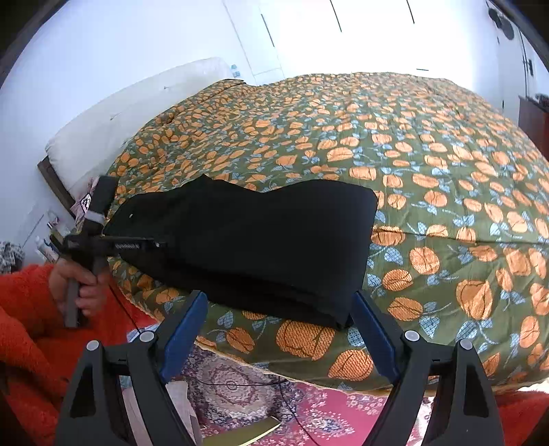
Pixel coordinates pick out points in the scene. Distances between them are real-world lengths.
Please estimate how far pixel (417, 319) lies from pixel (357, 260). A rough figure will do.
Around 3 inches.
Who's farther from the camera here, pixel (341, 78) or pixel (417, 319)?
Pixel (341, 78).
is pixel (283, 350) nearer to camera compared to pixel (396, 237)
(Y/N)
Y.
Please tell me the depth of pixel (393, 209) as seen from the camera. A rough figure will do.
Around 9 inches.
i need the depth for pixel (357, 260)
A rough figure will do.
Around 7 inches.
